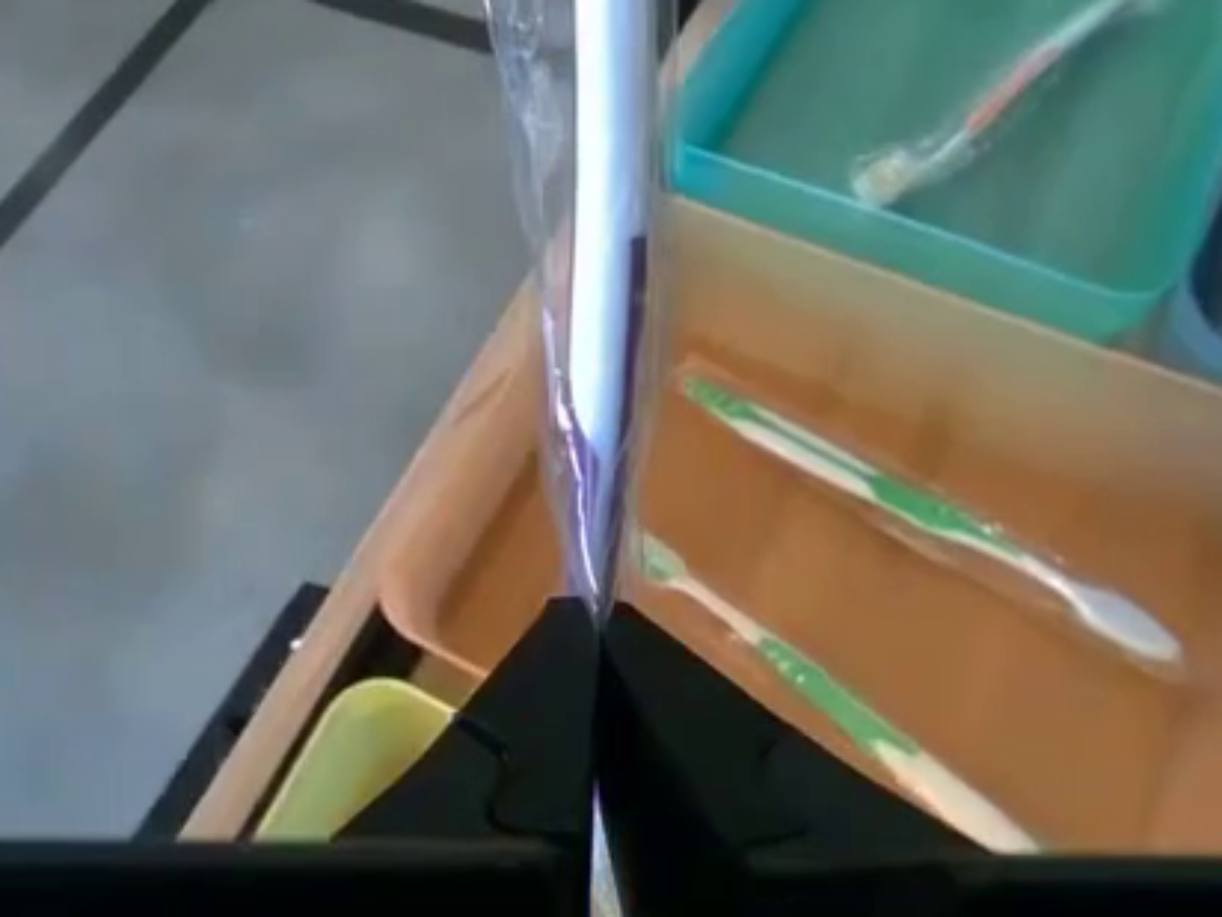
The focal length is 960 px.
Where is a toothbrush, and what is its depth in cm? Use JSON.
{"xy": [1110, 615], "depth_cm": 31.3}
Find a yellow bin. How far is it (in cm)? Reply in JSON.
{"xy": [381, 725], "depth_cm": 29.4}
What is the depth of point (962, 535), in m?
0.331
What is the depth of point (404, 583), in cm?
31.9
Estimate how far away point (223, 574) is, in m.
1.335
